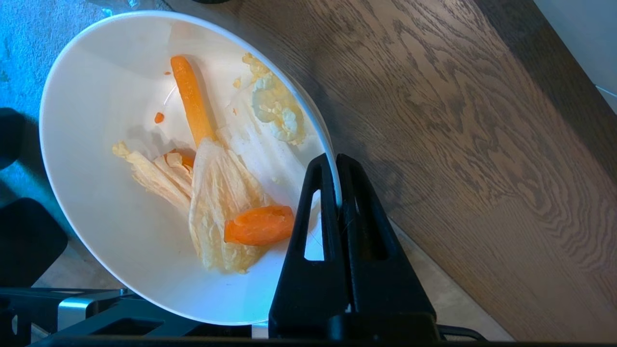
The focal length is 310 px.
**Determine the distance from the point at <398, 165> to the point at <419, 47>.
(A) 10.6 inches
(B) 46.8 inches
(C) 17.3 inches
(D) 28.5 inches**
A

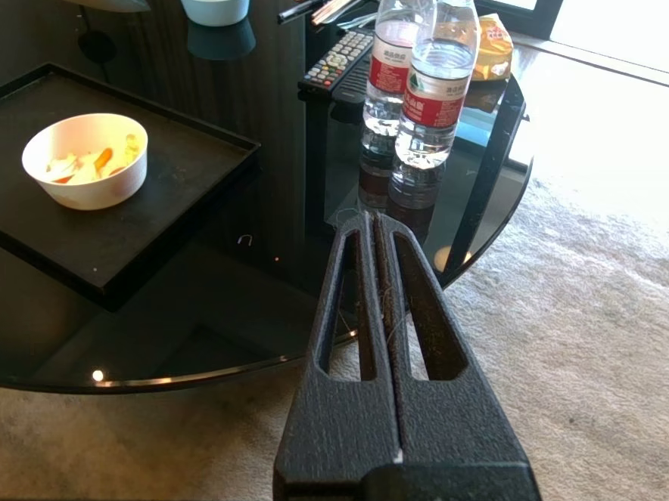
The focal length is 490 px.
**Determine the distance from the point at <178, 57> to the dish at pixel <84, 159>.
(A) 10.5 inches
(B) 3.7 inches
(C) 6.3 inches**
A

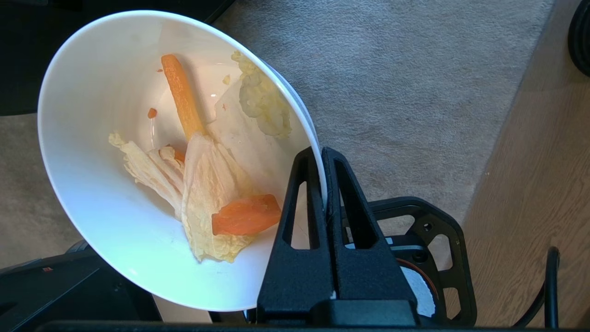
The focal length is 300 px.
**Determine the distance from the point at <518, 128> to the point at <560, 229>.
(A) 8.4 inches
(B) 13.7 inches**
B

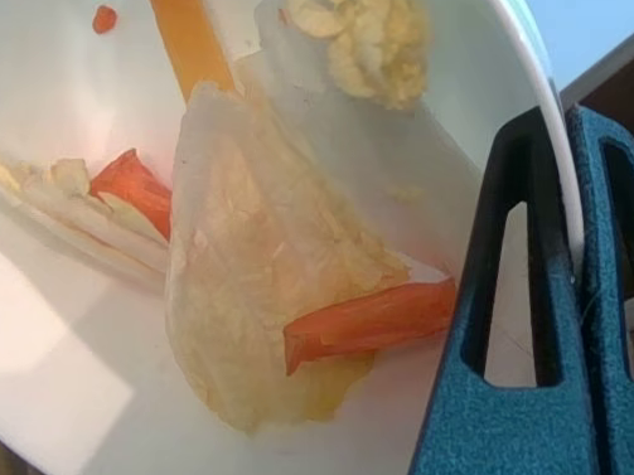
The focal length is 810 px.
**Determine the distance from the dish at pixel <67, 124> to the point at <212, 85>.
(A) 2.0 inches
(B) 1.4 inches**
B

